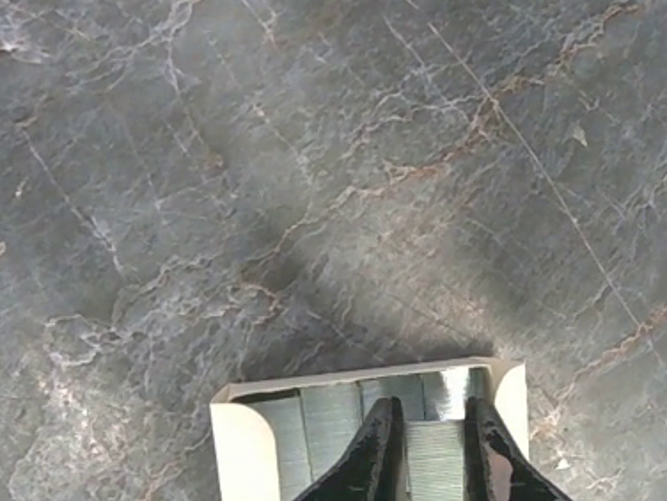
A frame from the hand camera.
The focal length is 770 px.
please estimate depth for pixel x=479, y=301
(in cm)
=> I'd estimate 17 centimeters.
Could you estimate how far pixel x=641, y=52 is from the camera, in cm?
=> Around 17 centimeters.
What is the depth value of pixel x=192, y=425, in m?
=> That's 0.16 meters.
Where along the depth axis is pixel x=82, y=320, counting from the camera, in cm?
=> I'd say 16 centimeters.
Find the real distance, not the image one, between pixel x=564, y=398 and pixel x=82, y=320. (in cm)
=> I get 11 centimeters.
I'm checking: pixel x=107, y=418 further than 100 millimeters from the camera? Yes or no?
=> Yes
